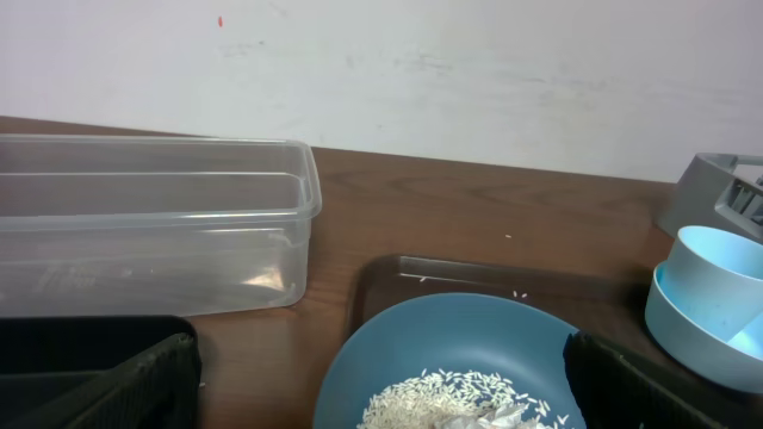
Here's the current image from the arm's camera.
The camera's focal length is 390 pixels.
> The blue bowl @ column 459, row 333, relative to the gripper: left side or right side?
Right
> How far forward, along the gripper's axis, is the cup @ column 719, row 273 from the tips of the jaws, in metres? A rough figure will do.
0.16 metres
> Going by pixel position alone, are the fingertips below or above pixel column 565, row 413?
Above
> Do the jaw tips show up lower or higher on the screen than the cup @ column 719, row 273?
Lower
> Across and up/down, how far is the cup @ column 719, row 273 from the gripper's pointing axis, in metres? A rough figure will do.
Right: 0.25 metres / down: 0.09 metres
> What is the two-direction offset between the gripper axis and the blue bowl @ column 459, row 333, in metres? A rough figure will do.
Right: 0.06 metres / down: 0.14 metres
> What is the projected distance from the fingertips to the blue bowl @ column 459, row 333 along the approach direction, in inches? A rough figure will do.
6 inches
